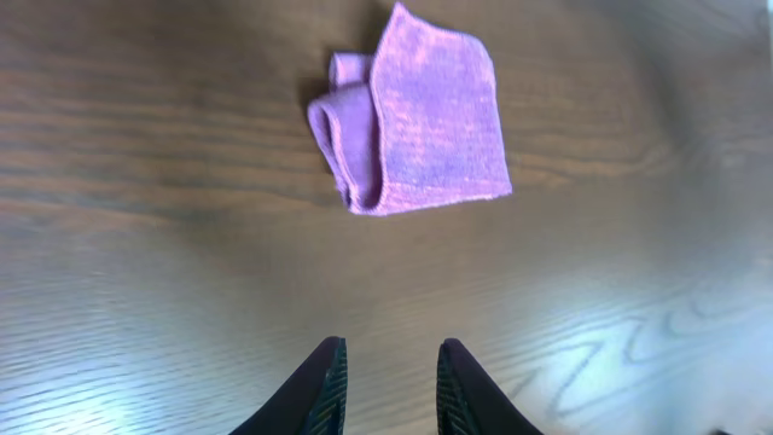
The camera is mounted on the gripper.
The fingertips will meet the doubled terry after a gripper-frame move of 1.0 centimetres right, 1.5 centimetres up and 19.2 centimetres forward.
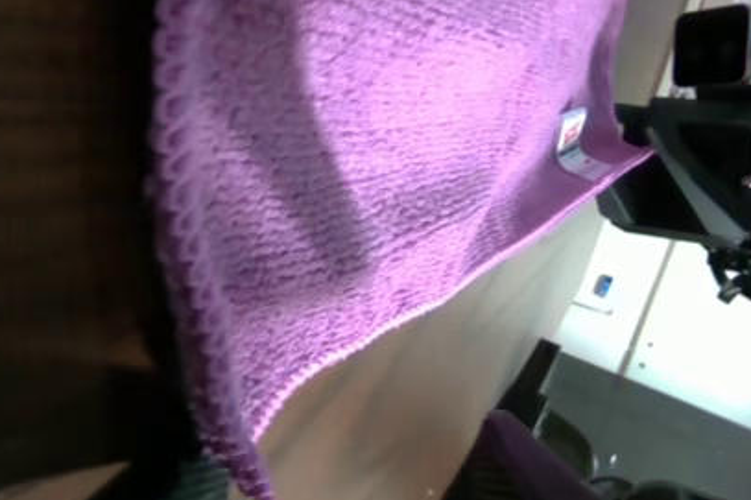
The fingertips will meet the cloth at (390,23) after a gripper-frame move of 0.7 centimetres right, 5.9 centimetres up and 2.9 centimetres forward.
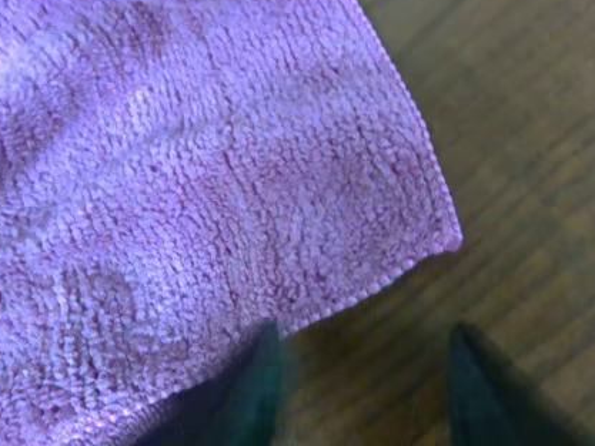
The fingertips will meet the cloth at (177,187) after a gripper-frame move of 4.5 centimetres left, 2.4 centimetres up and 3.1 centimetres forward.
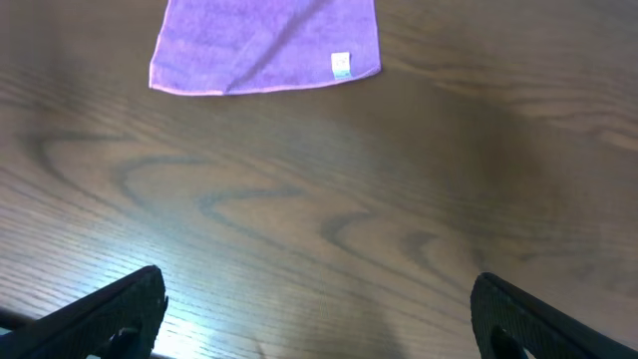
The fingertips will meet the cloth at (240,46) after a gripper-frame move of 9.2 centimetres left, 5.5 centimetres up and 34.2 centimetres forward.
